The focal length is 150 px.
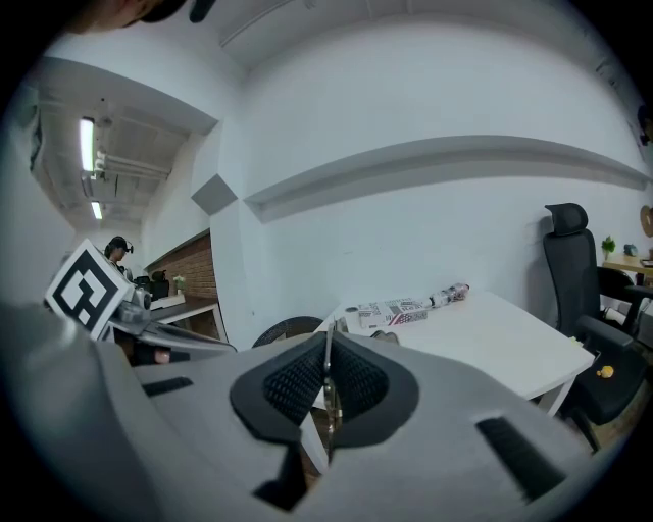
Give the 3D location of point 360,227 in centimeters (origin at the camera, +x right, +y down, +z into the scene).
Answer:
(17.4, -15.9, 79.7)

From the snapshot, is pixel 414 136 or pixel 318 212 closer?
pixel 414 136

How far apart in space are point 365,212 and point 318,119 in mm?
579

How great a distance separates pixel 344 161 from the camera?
0.677 metres

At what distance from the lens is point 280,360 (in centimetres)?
6.3

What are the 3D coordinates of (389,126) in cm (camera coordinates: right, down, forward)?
(28.1, -59.9, 55.0)

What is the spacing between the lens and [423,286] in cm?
69.3

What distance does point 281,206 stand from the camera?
0.982 m

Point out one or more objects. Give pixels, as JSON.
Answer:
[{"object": "narrow strip", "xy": [329, 352]}]

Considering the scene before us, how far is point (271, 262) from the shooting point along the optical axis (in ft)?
3.405

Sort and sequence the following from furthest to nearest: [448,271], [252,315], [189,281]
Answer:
[189,281], [252,315], [448,271]

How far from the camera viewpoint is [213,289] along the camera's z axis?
4.598ft

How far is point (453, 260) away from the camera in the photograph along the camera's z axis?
630mm

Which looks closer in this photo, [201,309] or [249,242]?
[249,242]

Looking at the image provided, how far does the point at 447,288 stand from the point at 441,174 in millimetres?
571

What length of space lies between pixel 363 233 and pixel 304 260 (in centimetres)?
38.9

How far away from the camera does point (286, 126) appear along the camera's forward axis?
744 mm

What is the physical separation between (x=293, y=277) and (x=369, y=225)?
56.9 centimetres
